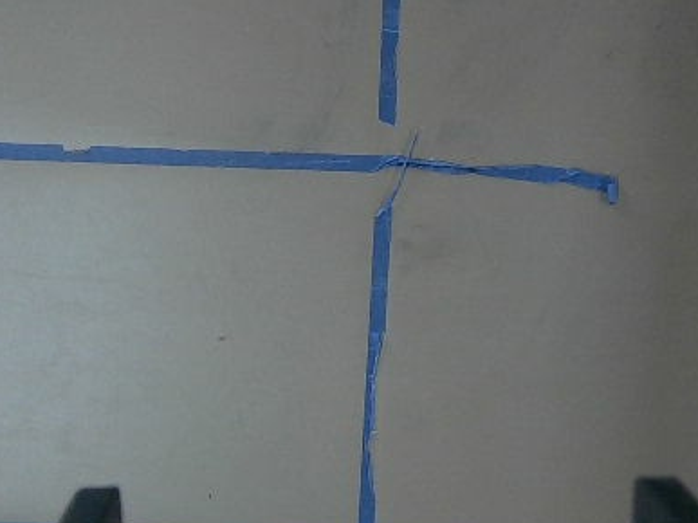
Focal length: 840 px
(1) What's the range from the camera to the spot at pixel [363, 395] (millimeters)?
Solution: 515
(2) Can you tell if the spot at pixel [464, 130] is more than 300 millimetres away from the camera?
Solution: yes
(3) distance from camera to the spot at pixel [459, 475] (millimeters)?
Solution: 525
(4) Let me know the depth of the spot at pixel [179, 260]. Give it in millimeters.
Solution: 499
(5) the camera and the spot at pixel [680, 127] more than 960 millimetres apart?
Solution: no
(6) Could you work out the distance between the spot at pixel [680, 127] and the spot at pixel [98, 368] (millimeters)?
Solution: 374
(7) Tell me if the spot at pixel [98, 368] is beyond 220 millimetres from the camera.
Solution: yes
